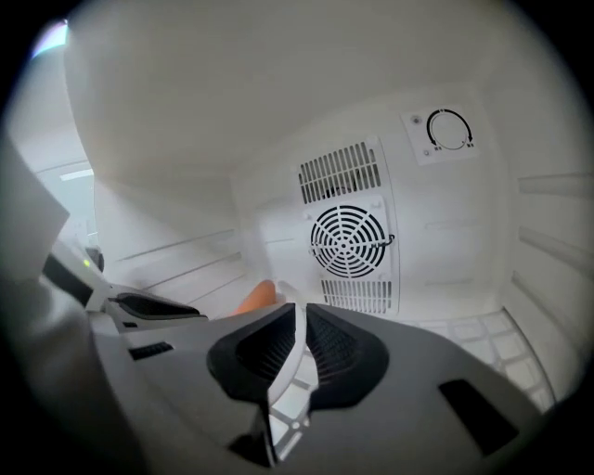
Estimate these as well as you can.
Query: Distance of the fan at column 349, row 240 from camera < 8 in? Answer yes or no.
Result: yes
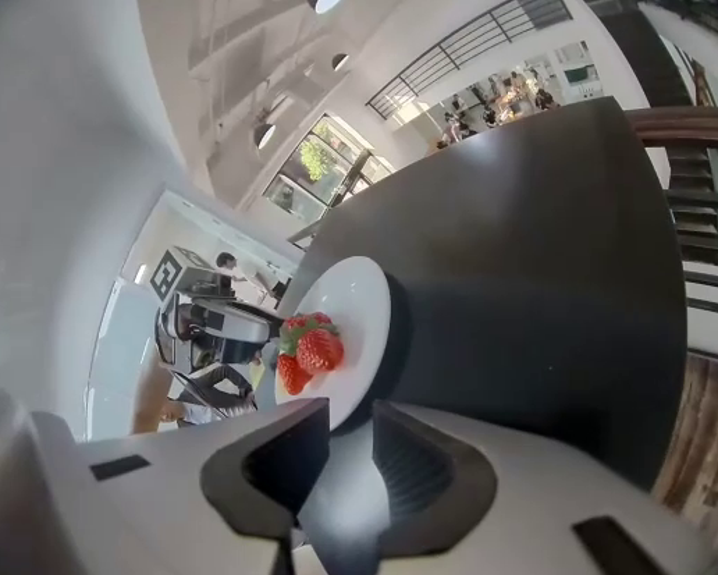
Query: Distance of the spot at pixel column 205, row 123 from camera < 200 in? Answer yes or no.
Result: yes
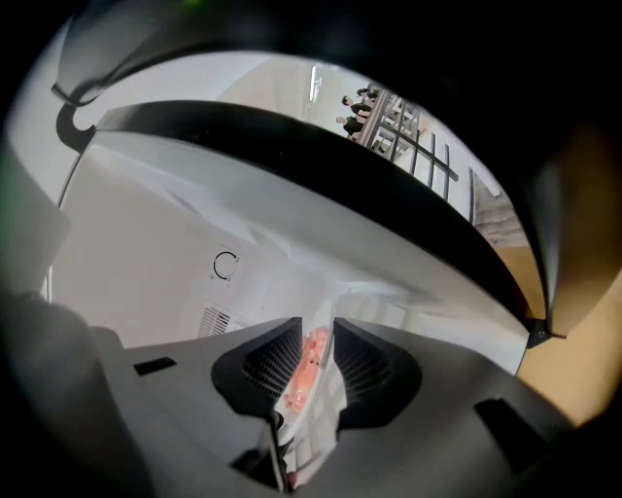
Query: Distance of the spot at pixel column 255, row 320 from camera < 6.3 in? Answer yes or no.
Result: no
